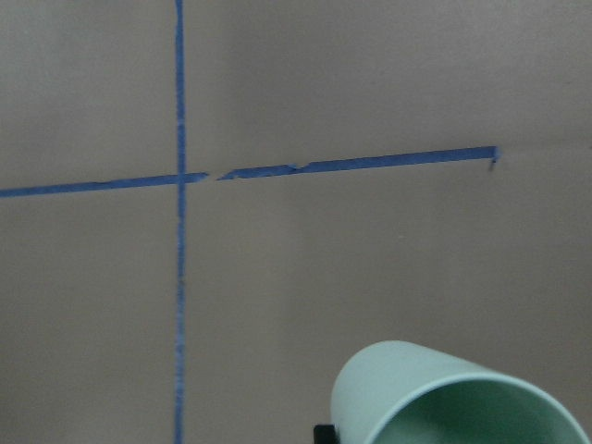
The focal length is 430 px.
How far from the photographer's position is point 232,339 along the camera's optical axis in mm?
425

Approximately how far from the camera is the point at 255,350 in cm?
41.8

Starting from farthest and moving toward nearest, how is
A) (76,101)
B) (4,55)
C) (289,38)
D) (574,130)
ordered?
(4,55)
(76,101)
(289,38)
(574,130)

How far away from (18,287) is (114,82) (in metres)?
0.27

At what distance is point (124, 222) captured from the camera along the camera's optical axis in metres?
0.47

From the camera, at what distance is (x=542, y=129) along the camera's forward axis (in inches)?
14.03

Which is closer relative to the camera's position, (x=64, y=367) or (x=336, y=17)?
(x=336, y=17)

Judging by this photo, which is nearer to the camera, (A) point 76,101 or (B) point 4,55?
(A) point 76,101

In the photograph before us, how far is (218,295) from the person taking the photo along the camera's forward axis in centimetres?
43.2

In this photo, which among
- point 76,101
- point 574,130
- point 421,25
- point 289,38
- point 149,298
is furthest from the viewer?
point 76,101

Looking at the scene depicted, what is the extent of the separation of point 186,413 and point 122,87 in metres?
0.36

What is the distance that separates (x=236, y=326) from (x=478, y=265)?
0.766 ft

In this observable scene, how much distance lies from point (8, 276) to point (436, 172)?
0.50 metres

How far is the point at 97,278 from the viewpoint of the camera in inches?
18.64

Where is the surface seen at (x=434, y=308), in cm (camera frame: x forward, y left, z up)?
(37.4, -12.0, -7.7)

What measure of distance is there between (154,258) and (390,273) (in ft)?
0.81

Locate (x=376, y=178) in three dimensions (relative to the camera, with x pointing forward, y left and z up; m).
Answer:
(0.393, -0.073, 0.039)

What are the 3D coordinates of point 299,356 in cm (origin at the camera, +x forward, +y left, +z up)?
(40.5, -0.2, -12.9)

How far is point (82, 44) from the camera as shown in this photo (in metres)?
0.49

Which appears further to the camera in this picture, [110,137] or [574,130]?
[110,137]

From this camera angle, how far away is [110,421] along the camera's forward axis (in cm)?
46.0

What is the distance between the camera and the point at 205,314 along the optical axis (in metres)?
0.43

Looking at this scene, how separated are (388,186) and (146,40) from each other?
31.1 centimetres
